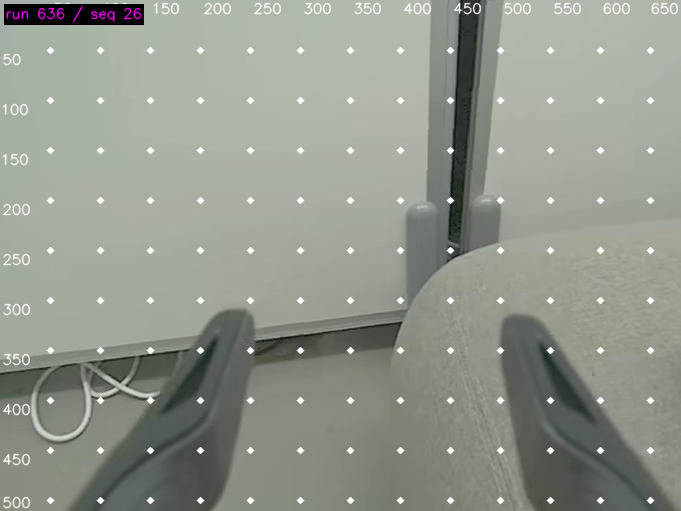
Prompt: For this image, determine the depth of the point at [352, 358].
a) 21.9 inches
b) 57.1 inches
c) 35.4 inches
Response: c) 35.4 inches

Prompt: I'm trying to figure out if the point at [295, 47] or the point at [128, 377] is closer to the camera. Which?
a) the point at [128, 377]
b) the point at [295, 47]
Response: b) the point at [295, 47]

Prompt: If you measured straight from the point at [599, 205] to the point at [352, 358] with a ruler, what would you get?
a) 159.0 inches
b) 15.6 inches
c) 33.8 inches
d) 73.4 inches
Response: b) 15.6 inches

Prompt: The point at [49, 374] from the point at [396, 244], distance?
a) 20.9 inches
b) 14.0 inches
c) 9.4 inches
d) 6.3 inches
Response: a) 20.9 inches

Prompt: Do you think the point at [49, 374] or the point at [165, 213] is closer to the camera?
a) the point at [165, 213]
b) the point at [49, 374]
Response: a) the point at [165, 213]

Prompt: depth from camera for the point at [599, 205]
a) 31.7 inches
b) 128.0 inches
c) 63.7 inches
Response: a) 31.7 inches

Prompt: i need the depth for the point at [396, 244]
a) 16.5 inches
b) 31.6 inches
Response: b) 31.6 inches

